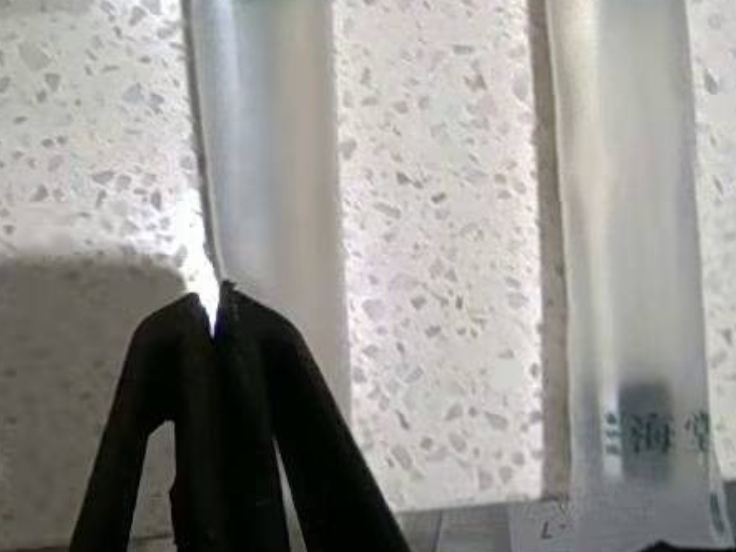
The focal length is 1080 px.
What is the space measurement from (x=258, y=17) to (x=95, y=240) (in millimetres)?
62

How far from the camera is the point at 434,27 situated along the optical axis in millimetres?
265

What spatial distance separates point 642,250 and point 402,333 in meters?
0.054

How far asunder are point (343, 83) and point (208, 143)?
0.035 meters

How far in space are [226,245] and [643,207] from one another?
91 millimetres

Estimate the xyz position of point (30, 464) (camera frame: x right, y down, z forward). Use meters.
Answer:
(-0.078, 0.044, 0.240)

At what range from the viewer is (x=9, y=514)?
0.780 feet

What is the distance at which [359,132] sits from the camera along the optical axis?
260mm

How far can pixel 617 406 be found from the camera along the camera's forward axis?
251 millimetres

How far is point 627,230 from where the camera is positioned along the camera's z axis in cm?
25.6

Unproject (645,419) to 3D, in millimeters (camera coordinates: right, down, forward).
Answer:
(58, 32, 250)

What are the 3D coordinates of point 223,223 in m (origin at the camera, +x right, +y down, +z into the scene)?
(-0.033, -0.012, 0.245)

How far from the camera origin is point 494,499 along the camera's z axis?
0.858 feet

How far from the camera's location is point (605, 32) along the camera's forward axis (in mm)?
263

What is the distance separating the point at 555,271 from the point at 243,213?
0.248ft

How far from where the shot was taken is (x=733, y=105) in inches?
10.94

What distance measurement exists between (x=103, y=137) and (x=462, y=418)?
106 mm

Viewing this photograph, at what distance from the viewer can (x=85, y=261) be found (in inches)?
9.64
